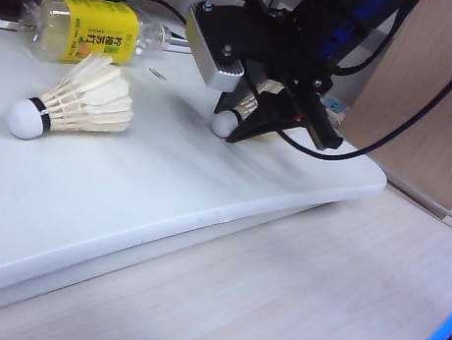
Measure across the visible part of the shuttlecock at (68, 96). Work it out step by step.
Real size ≈ 7.6 cm
Edge pixels: (22, 100), (128, 91)
Size in the image = √((128 - 22)² + (100 - 91)²) = 106 px
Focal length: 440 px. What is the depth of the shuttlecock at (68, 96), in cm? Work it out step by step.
Depth = focal length × real size / size in the image = 440 × 7.6 / 106 = 31.5 cm
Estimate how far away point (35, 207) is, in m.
0.268
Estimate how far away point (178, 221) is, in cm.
31.3
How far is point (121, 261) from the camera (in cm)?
31.6
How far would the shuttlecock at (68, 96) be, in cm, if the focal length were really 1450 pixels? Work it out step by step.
Depth = focal length × real size / size in the image = 1450 × 7.6 / 106 = 104.0 cm
